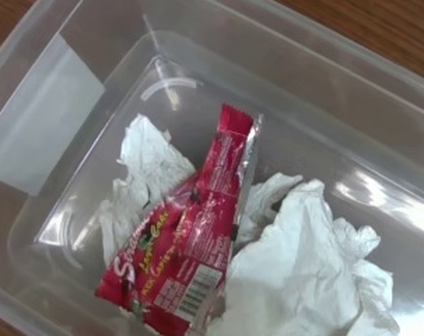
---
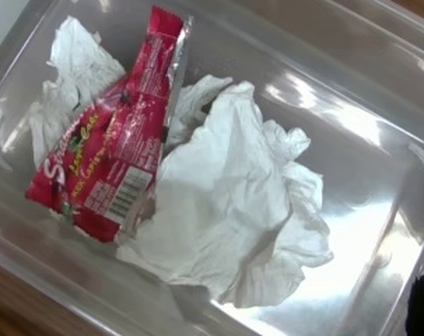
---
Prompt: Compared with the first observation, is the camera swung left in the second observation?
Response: no

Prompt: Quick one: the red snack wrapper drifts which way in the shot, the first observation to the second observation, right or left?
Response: left

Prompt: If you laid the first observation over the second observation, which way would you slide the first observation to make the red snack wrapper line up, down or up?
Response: up

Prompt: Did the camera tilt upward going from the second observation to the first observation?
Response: yes

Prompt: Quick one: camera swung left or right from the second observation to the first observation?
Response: left

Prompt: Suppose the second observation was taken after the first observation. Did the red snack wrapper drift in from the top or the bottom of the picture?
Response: the bottom

